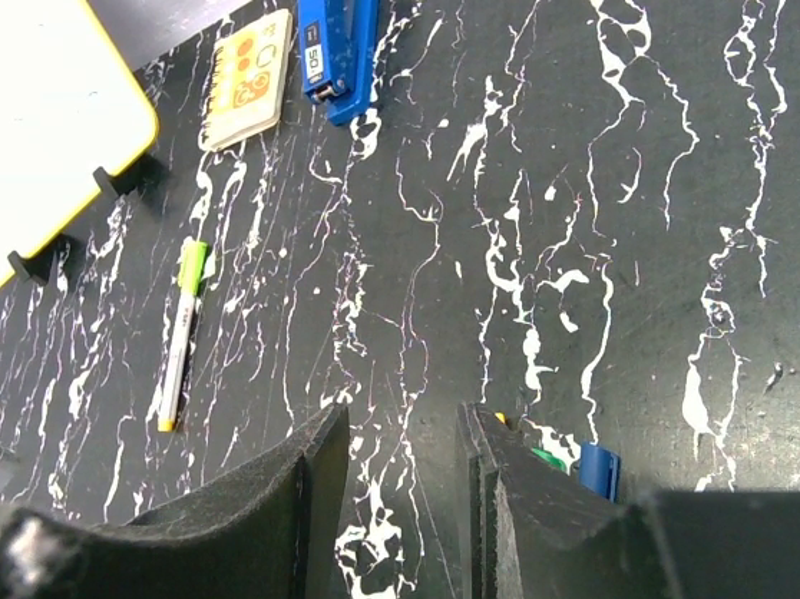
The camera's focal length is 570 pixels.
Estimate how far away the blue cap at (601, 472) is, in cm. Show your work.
Actual size ≈ 1.5 cm
Endpoints: (580, 470), (618, 474)
Size in pixels = √((618 - 580)² + (474 - 470)²) = 38 px
Depth = focal length · actual size / size in pixels = 570 · 1.5 / 38 = 22.5 cm
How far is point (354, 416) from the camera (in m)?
0.31
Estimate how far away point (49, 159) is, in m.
0.51
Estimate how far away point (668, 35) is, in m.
0.26
